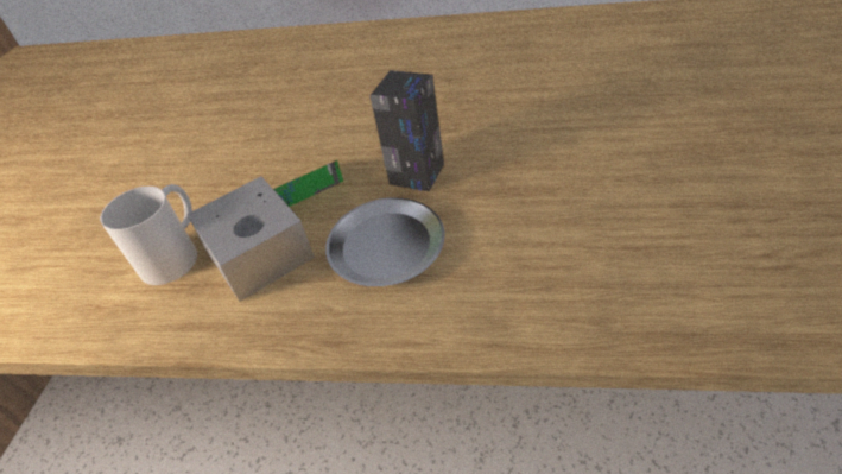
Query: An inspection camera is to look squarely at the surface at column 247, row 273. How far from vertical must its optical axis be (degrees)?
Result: 90°
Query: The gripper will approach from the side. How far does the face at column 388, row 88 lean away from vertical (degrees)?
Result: 90°
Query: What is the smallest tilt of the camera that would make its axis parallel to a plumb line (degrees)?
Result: 44°
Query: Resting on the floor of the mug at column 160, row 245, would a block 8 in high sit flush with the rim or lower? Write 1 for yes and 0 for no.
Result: 0
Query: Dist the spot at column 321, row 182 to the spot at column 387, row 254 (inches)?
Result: 7 in
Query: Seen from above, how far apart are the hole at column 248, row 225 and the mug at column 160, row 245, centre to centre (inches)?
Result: 6 in
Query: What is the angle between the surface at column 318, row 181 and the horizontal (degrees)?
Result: 90°
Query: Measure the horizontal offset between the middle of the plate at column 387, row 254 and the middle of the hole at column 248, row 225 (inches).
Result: 7 in
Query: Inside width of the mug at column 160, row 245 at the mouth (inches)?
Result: 3 in
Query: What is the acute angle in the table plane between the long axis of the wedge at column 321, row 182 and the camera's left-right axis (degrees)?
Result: 31°
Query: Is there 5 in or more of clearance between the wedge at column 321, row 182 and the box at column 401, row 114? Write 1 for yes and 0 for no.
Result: 0
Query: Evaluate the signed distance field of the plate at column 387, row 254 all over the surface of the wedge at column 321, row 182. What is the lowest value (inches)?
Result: 3 in
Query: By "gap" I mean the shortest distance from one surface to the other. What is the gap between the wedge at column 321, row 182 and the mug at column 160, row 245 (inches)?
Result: 4 in
